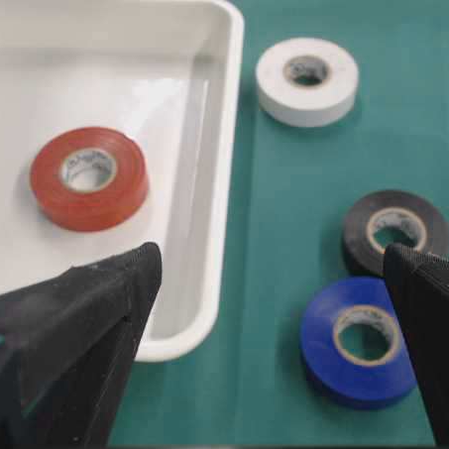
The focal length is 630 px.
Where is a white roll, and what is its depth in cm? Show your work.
Location: (306, 74)
Edge pixels: (257, 82), (357, 82)
Apparent size = 357 - 257 = 100 px
Physical size ~ 7.4 cm
Depth = focal length * physical size / apparent size = 630 * 7.4 / 100 = 46.6 cm
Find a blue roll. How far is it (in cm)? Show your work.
Location: (359, 384)
Edge pixels: (333, 285), (371, 408)
Apparent size = sqrt((371 - 333)**2 + (408 - 285)**2) = 129 px
Physical size ~ 7.3 cm
Depth = focal length * physical size / apparent size = 630 * 7.3 / 129 = 35.7 cm
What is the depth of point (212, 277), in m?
0.350
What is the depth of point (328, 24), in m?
0.528
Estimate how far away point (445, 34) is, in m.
0.523
